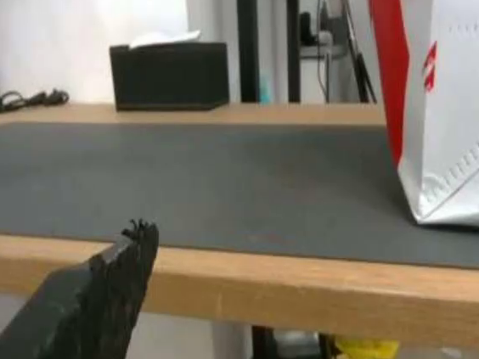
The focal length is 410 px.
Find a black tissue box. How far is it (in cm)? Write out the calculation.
Location: (182, 75)
Edge pixels: (113, 79), (228, 74)
Apparent span = √((228 − 113)² + (79 − 74)²) = 115 px
Real span ≈ 22.3 cm
Distance = focal length × real span / apparent span = 410 × 22.3 / 115 = 79.5 cm
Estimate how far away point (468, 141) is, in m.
0.242
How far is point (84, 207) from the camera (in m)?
0.331
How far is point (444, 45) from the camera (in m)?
0.240
